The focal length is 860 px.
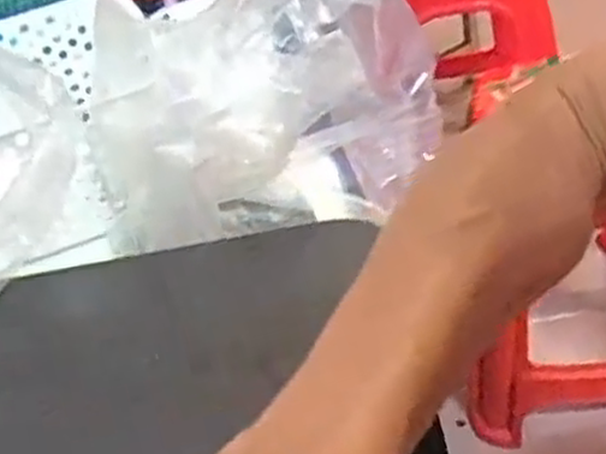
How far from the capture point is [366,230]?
43.8 cm

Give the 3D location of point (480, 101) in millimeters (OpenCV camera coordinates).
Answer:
(234, -167, 1143)

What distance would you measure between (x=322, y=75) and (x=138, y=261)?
0.471ft

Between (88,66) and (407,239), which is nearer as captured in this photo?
(407,239)

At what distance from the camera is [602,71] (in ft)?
1.097

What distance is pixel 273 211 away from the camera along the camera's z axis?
0.564m

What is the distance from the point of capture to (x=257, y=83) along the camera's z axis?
18.05 inches

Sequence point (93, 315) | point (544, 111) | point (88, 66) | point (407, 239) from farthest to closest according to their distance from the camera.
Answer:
point (88, 66) > point (93, 315) > point (544, 111) > point (407, 239)

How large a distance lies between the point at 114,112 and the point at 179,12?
0.457m

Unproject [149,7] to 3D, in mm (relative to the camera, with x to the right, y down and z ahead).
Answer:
(-176, -252, 982)

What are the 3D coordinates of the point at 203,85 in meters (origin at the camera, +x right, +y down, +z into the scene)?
(-0.050, -0.072, 0.435)

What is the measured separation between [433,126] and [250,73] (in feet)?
0.449

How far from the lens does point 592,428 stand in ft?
3.952

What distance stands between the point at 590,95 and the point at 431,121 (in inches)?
7.96

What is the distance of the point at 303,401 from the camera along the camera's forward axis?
24.6 centimetres

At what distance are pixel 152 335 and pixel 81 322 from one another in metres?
0.036

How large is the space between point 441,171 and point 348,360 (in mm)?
99

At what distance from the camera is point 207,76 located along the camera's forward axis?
436 mm

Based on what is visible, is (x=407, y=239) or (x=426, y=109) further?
(x=426, y=109)

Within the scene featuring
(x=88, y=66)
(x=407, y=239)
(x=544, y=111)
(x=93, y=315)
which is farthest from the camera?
(x=88, y=66)

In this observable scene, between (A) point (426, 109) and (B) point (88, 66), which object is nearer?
(A) point (426, 109)

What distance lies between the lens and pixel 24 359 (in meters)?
0.412

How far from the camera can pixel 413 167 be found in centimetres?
54.1
